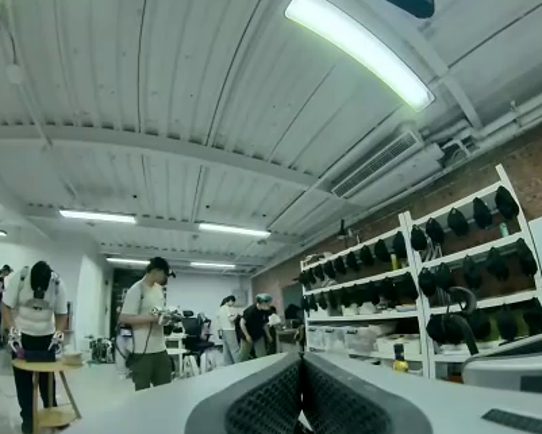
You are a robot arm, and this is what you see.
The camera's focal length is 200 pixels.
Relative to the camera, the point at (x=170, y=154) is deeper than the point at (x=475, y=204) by 0.98 meters.
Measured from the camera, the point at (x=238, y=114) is 2.04 meters away.
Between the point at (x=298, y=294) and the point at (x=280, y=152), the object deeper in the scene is the point at (x=298, y=294).
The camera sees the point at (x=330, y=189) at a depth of 2.99 meters.
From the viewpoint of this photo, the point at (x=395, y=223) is 2.72 meters away.
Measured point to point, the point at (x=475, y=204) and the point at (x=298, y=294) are 3.61 meters apart.
